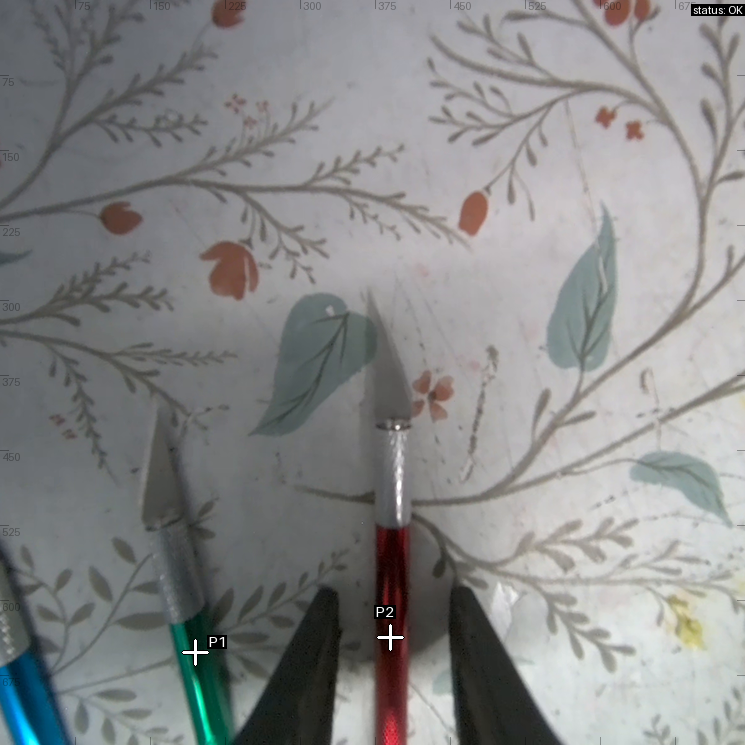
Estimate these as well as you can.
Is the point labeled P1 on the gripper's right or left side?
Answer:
left
